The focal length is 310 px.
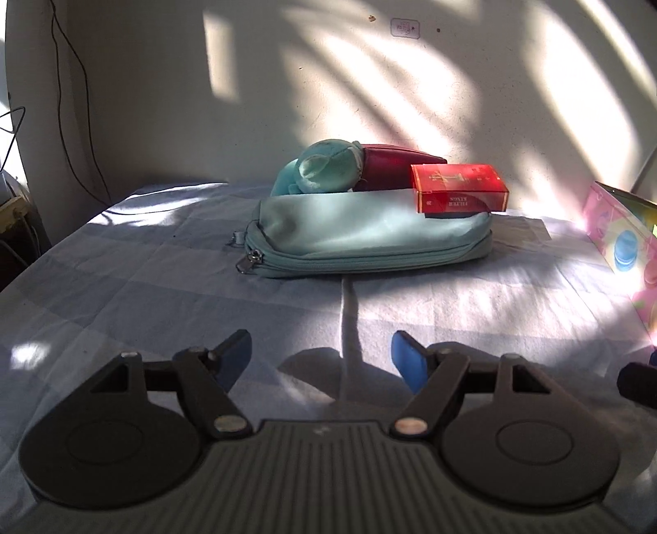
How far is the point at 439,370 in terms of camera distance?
0.085m

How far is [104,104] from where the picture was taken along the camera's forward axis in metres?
0.378

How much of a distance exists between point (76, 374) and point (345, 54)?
40.6cm

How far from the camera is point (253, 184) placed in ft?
1.357

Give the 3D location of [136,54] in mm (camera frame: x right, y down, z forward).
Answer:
(-283, -323, 323)

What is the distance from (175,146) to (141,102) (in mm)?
98

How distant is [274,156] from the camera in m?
0.398

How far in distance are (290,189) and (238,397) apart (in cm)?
21.3

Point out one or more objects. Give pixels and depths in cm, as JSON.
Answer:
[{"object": "dark red case", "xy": [394, 169], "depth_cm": 29.6}, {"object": "teal plush toy", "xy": [320, 169], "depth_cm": 26.9}, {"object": "red box", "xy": [460, 189], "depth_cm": 24.4}, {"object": "teal zip pouch", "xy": [370, 242], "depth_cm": 23.6}]

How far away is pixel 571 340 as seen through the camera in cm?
16.0

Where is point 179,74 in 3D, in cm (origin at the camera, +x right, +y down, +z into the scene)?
(-20.0, -27.0, 34.2)

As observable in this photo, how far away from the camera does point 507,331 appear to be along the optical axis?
6.94 inches

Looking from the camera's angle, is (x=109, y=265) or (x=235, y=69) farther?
(x=235, y=69)

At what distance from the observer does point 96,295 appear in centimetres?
21.8

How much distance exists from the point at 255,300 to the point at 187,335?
2.16 inches

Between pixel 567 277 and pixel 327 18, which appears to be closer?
pixel 567 277

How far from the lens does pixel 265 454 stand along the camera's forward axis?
0.168 ft

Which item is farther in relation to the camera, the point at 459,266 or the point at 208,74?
the point at 208,74
